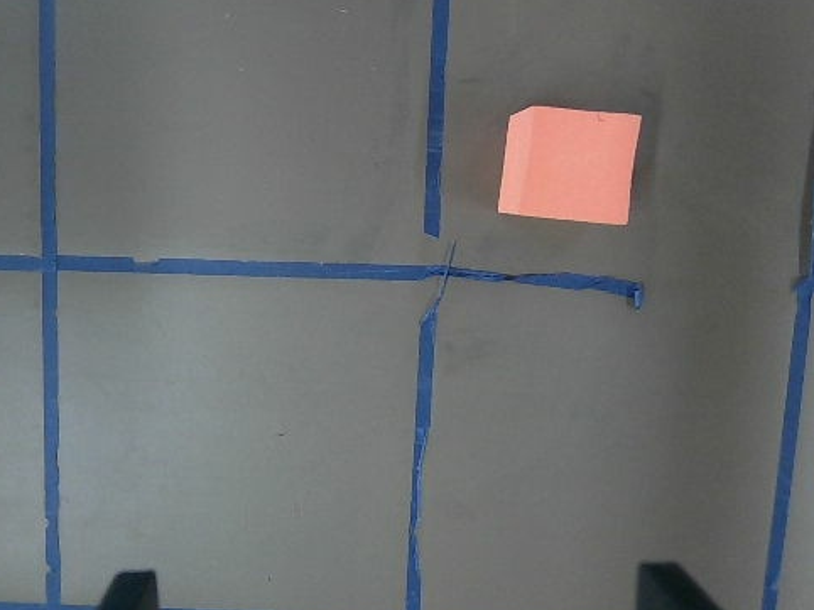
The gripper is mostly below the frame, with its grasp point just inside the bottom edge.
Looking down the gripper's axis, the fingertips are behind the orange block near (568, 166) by 27.6 centimetres.
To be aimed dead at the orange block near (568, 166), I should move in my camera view up.
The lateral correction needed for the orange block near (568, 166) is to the right.
